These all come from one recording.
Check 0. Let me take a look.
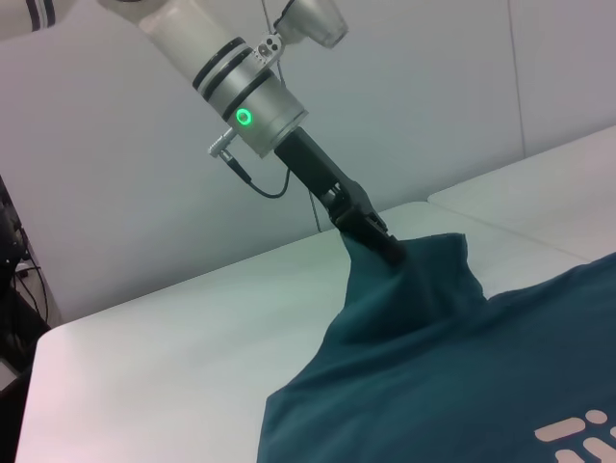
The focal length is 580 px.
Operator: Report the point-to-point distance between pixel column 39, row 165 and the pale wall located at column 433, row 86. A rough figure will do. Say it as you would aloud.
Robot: five hundred ninety-two millimetres
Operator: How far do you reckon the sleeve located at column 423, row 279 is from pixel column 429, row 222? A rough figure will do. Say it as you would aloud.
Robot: two hundred eighty-four millimetres
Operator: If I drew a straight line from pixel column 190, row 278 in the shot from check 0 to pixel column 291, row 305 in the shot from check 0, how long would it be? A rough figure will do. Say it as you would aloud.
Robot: two hundred forty-nine millimetres
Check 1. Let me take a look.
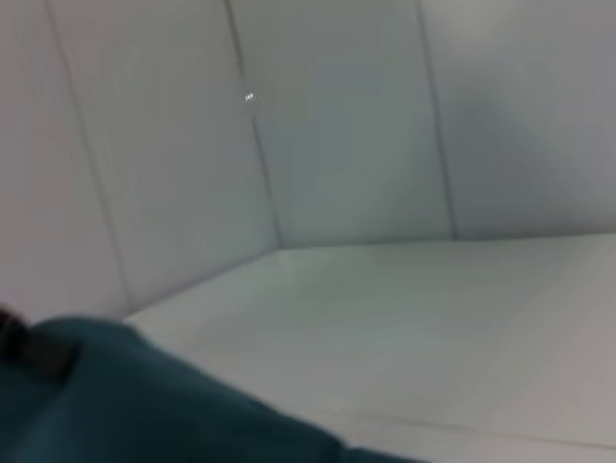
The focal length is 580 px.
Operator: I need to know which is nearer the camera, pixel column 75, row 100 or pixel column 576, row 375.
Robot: pixel column 576, row 375
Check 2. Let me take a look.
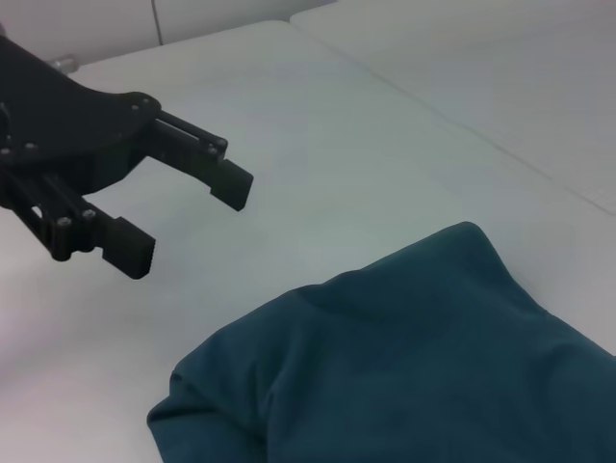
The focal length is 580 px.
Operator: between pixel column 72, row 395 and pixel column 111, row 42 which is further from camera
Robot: pixel column 111, row 42
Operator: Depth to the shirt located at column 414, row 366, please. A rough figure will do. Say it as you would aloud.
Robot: three hundred forty-seven millimetres
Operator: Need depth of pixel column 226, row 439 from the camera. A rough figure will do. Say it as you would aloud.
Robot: three hundred thirteen millimetres
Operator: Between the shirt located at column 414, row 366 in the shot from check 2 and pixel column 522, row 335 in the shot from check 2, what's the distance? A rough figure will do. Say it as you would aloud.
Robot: seventy-five millimetres
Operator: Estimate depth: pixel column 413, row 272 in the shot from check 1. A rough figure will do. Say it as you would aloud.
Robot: eight hundred ninety-eight millimetres
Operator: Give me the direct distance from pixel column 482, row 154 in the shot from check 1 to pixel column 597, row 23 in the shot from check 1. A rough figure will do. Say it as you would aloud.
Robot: two hundred forty-three millimetres
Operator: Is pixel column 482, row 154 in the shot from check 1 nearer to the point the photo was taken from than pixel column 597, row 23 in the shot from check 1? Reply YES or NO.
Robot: NO
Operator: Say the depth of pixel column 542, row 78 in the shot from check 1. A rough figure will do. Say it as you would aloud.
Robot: eight hundred seventy-five millimetres
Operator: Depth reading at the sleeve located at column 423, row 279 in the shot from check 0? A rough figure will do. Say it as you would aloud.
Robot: five hundred seventy-four millimetres
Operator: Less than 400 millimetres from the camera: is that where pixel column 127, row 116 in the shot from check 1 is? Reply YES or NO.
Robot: NO
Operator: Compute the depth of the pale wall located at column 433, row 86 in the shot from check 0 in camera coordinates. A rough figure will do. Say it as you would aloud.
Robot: nine hundred thirty millimetres
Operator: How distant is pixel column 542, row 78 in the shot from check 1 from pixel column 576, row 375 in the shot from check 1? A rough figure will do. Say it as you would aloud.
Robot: five hundred forty-four millimetres
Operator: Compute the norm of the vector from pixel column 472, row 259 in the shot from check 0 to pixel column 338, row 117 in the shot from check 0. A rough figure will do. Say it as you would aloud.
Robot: three hundred twenty-seven millimetres
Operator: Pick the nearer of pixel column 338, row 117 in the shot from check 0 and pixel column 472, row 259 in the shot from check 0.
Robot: pixel column 472, row 259 in the shot from check 0
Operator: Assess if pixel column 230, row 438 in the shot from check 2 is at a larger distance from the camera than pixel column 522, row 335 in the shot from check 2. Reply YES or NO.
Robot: NO
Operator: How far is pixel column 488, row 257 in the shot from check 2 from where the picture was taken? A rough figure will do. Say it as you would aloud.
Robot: four hundred nine millimetres
